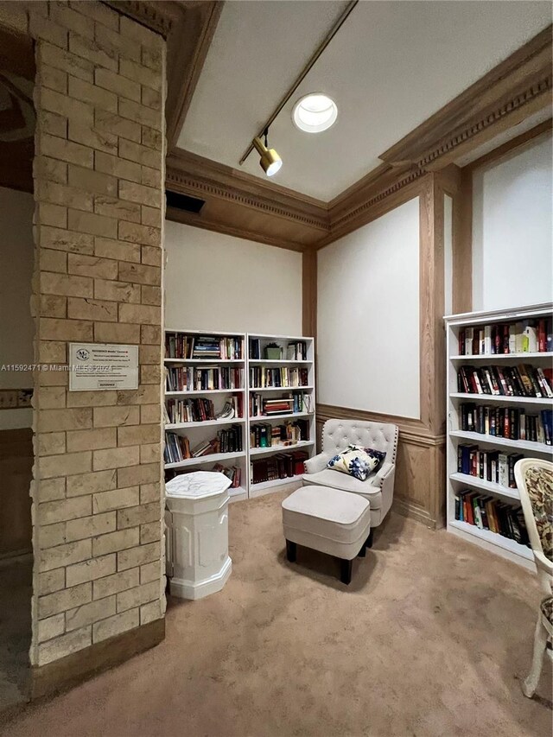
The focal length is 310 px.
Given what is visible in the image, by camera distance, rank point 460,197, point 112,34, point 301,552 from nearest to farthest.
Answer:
point 112,34 → point 301,552 → point 460,197

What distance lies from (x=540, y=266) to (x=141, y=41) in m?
2.86

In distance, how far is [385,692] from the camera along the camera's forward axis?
1.30m

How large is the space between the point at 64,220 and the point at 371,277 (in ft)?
8.71

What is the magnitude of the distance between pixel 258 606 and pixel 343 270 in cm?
316

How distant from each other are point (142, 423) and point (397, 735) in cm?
159

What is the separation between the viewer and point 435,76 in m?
1.93

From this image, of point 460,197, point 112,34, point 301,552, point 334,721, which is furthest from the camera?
point 460,197

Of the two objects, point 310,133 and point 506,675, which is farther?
point 310,133

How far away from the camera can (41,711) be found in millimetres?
1228

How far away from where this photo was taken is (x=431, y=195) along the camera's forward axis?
2.60 metres

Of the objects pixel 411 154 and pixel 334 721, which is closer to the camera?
pixel 334 721

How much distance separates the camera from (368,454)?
2.73 metres

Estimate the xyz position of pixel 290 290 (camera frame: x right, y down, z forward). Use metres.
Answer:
(0.18, -0.97, 3.87)

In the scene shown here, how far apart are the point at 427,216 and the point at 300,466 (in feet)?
9.23

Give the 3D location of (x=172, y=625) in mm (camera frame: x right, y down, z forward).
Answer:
(-548, 1354, 1626)

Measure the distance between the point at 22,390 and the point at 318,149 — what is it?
303 centimetres

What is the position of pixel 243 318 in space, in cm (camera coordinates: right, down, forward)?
(-38, -57, 354)

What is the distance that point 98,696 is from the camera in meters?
1.28

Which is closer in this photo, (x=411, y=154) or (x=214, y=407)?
(x=411, y=154)

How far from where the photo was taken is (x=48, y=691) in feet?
4.25

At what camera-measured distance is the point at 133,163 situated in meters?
1.48

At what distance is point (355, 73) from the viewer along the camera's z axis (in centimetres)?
190
